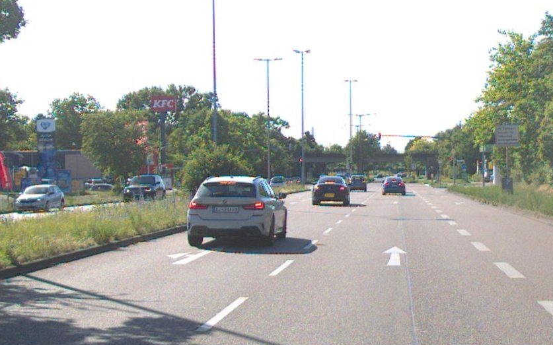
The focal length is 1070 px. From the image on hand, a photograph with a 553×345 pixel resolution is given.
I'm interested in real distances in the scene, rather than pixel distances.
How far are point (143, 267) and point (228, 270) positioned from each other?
1.70m

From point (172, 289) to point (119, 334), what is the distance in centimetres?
423

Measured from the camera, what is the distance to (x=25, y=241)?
20.8 m

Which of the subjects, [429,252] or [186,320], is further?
[429,252]

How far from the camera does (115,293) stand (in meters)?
14.6

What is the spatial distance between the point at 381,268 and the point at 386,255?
2992 millimetres

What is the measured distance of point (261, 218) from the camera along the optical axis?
22.3 m

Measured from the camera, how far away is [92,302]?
13547mm

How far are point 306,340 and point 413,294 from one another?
405cm

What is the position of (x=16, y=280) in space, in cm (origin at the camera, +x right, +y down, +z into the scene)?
(-379, 153, 1636)

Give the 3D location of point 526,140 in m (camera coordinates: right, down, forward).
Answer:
(16.29, -1.97, 68.55)

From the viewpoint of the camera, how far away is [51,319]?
1194 cm

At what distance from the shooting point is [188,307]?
42.4ft

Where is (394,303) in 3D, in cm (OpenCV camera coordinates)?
(144, 153, 1294)

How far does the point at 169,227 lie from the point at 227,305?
15457 millimetres

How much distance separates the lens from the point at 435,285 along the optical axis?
49.6 feet

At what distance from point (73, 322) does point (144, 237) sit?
1323 cm

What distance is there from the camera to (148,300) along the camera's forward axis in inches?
538

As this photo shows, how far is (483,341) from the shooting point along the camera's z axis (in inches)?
392
